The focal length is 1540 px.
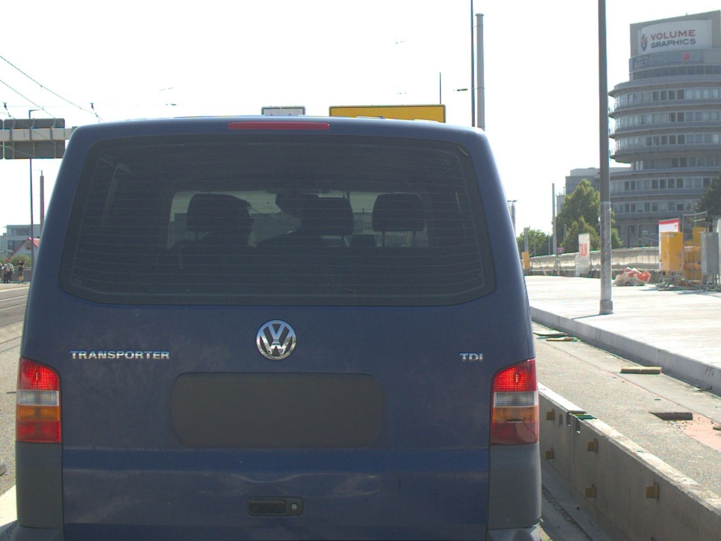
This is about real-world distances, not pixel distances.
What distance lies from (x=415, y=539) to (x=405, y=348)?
2.03 ft

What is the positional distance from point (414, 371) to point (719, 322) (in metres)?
20.5

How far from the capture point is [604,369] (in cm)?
1876

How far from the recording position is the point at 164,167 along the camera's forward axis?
505 cm

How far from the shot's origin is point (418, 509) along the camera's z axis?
5002mm

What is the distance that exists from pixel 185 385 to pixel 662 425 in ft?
28.7

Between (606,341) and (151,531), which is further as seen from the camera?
(606,341)

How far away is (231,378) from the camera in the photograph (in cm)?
500

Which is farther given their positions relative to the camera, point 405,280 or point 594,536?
point 594,536

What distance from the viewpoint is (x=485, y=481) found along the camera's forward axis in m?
5.04

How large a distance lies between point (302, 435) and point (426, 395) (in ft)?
1.39

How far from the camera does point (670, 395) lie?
16578mm

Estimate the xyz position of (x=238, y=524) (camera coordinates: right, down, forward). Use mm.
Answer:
(-395, 811, 4979)

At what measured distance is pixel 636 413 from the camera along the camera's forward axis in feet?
45.9

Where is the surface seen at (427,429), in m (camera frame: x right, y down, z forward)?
(0.22, 0.51, 4.99)

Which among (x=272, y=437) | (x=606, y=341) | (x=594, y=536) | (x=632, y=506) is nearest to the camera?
(x=272, y=437)

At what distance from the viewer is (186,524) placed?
4.99m

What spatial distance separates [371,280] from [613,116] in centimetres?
2380

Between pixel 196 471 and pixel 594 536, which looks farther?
pixel 594 536

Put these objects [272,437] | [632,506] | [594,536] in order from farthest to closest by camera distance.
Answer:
1. [594,536]
2. [632,506]
3. [272,437]

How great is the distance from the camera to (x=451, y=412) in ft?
16.5

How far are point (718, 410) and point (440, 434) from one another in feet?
34.3

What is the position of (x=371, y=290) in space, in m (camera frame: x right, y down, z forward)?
(0.04, 0.07, 5.08)
